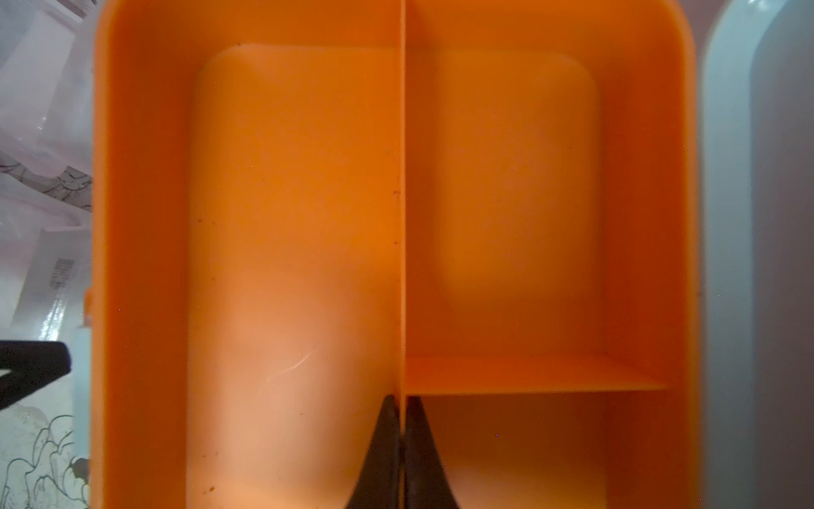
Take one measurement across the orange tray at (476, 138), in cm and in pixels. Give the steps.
Physical size ≈ 15.8 cm
Edges: (94, 254), (696, 254)
Size in pixels = 696 - 94 = 602 px
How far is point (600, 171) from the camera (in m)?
0.10
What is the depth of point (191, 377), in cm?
10.0
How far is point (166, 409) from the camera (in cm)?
9.2
